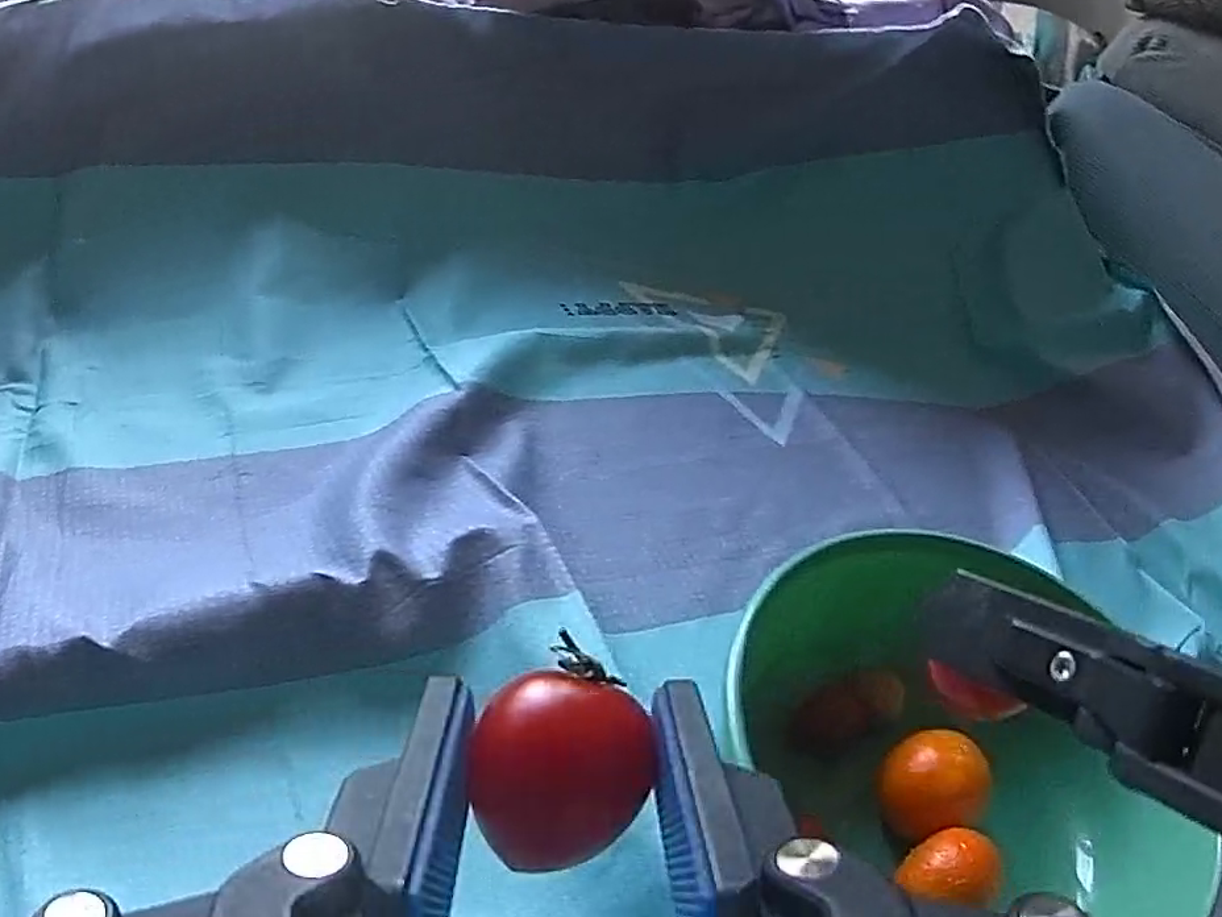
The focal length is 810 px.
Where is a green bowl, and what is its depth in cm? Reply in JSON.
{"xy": [1069, 826], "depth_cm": 27.5}
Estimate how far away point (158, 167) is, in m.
0.461
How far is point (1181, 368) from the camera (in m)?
0.578
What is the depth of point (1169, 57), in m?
0.691
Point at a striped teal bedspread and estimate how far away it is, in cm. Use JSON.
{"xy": [111, 386], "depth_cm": 39.9}
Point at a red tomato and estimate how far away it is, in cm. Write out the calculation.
Pixel: (565, 749)
Edges: (489, 700), (621, 832)
Apparent span = √((621 - 489)² + (832 - 700)²) = 187 px
Physical span ≈ 2.8 cm
Distance from the camera = focal length × physical span / apparent span = 810 × 2.8 / 187 = 12.1 cm
